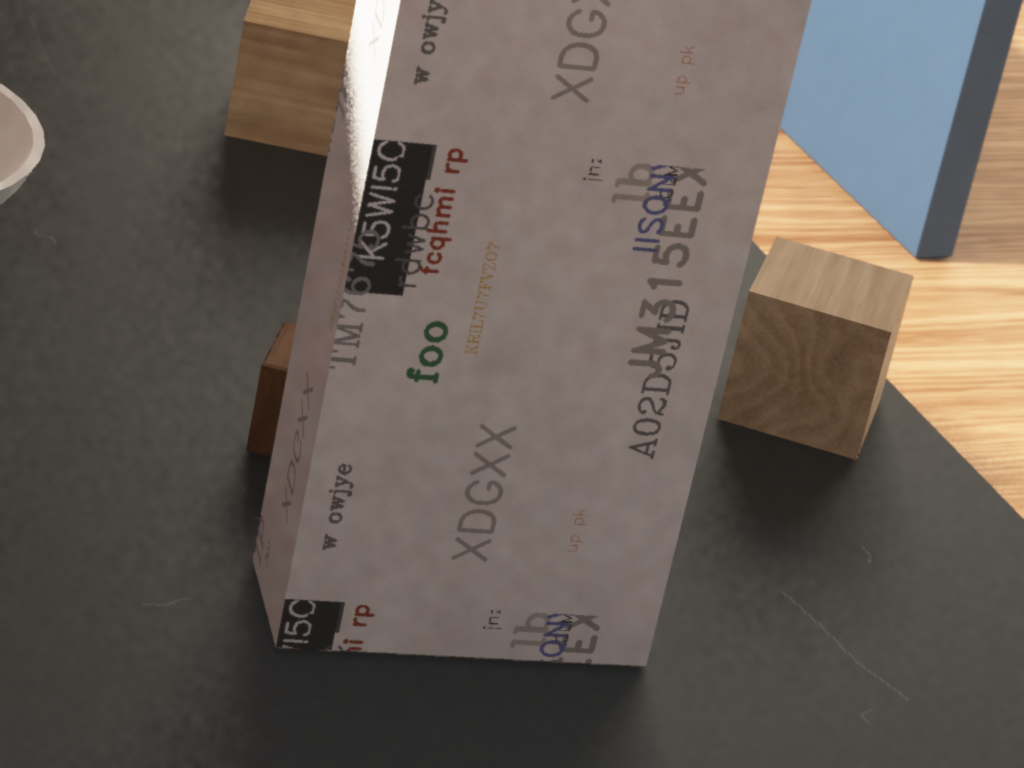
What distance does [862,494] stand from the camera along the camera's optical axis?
931 mm

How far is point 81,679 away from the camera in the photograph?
2.577 ft

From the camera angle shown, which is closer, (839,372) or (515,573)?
(515,573)

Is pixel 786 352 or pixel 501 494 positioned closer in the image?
pixel 501 494

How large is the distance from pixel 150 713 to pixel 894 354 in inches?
72.39

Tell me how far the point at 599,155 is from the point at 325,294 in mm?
69

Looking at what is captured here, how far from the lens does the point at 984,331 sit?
2645 millimetres

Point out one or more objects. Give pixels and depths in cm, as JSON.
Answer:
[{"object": "cube", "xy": [815, 347], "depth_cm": 93.7}]

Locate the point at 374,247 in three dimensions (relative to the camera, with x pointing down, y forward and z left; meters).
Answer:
(-0.029, 0.766, 0.029)

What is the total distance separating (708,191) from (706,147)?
11 mm

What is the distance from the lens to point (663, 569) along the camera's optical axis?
2.696 ft

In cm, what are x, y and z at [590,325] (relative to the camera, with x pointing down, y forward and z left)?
(-1.3, 78.6, -1.7)

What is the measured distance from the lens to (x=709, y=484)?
91.9 cm

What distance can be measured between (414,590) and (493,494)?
0.029m

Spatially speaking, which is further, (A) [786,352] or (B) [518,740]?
(A) [786,352]

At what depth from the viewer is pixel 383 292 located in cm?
77.1

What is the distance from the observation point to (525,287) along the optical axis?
77.8 centimetres

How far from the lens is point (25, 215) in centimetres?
97.9
